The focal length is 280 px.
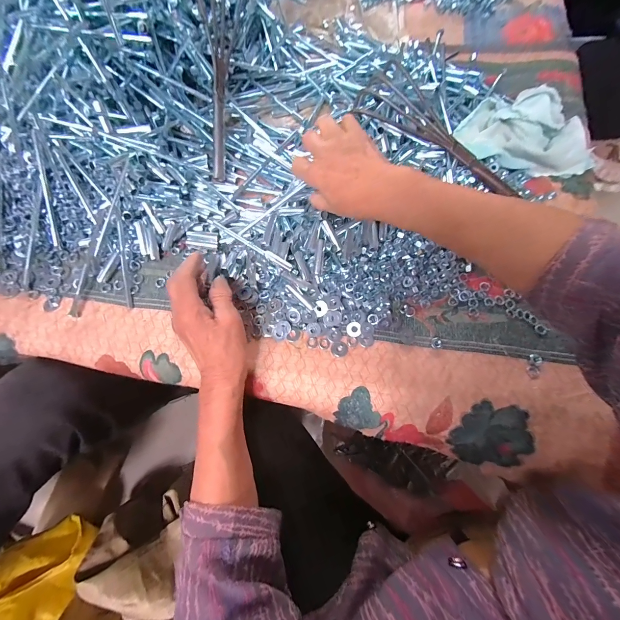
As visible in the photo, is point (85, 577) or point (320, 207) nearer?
point (320, 207)

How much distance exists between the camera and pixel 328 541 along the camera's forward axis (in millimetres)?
385

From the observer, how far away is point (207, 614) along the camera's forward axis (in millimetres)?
228

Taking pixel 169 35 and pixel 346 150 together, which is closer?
pixel 346 150

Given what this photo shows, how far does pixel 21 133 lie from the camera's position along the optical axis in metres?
0.37

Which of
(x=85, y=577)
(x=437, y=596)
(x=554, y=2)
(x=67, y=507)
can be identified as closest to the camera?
(x=437, y=596)

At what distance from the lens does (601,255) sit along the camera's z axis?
20.9cm

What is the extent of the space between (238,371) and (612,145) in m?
1.06

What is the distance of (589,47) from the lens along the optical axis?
25.55 inches

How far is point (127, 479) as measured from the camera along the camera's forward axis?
0.75 meters

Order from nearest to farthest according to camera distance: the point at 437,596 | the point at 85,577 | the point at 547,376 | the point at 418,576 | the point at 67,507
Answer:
the point at 437,596 < the point at 418,576 < the point at 547,376 < the point at 85,577 < the point at 67,507

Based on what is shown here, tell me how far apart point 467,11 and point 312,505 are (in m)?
0.94

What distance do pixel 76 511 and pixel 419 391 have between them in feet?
2.75

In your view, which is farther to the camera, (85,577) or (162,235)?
(85,577)

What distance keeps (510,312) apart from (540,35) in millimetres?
565

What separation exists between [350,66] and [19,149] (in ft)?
1.62

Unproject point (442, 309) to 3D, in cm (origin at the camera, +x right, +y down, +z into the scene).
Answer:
(17.4, -0.1, 37.3)

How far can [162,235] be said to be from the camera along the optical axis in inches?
15.07

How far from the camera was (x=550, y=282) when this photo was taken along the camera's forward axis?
23.0 cm

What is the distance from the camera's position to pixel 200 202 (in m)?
0.40

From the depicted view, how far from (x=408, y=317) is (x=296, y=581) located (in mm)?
366

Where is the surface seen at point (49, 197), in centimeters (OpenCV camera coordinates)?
(-34.2, -14.8, 37.4)

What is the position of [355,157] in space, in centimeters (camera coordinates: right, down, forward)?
(4.8, -16.1, 29.9)
